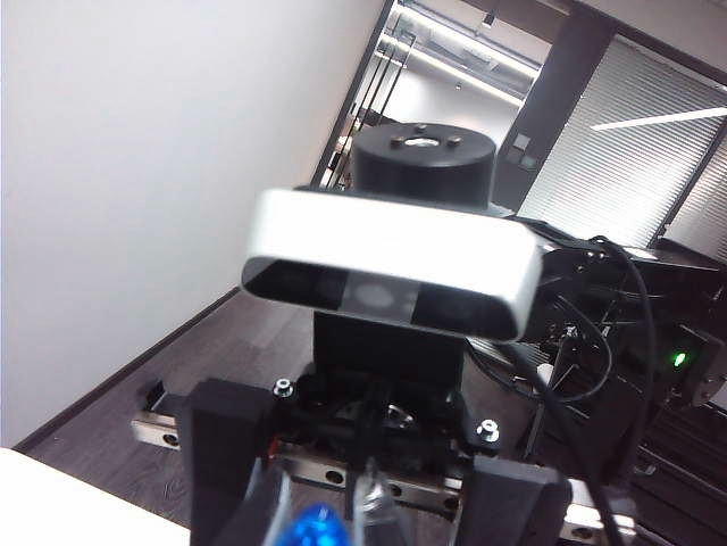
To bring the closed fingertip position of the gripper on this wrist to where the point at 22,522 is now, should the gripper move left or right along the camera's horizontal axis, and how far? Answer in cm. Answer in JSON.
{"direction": "left", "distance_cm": 35.9}

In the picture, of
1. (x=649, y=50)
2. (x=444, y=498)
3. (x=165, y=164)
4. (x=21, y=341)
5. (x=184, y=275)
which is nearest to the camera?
(x=444, y=498)

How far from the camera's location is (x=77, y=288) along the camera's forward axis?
4.036ft

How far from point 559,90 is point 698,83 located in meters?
0.752

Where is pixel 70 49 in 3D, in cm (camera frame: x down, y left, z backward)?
(-37.0, 49.8, -85.2)

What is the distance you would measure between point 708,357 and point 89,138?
1.068 metres

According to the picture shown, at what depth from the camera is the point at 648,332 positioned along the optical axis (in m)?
0.342

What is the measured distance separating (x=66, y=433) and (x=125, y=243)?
0.608 metres

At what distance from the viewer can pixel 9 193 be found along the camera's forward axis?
34.82 inches

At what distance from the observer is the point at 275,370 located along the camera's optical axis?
2208mm

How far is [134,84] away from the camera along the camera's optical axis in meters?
1.058

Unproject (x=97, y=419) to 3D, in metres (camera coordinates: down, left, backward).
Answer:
(0.442, 0.843, -1.584)

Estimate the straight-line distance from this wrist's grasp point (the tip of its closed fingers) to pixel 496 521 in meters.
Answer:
0.079

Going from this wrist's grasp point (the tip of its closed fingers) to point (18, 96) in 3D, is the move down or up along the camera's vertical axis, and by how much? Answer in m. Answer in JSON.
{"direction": "up", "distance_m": 0.314}

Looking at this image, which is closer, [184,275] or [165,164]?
[165,164]

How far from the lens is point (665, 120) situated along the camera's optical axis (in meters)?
2.985

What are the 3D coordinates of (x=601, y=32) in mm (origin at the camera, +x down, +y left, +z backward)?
(-1377, -1300, -2952)

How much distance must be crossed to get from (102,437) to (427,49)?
9.977 ft

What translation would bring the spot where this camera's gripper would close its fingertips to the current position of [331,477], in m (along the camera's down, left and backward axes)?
(0.032, 0.005, -0.085)

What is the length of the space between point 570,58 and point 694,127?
811 mm

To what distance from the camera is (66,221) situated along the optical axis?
1073 mm

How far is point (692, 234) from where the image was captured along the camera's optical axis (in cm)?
307.0

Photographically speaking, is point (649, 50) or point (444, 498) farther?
point (649, 50)

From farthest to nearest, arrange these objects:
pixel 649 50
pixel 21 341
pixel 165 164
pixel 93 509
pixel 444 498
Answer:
1. pixel 649 50
2. pixel 165 164
3. pixel 21 341
4. pixel 93 509
5. pixel 444 498

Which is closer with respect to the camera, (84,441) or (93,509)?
(93,509)

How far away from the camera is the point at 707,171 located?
9.797ft

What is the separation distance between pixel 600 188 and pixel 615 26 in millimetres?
900
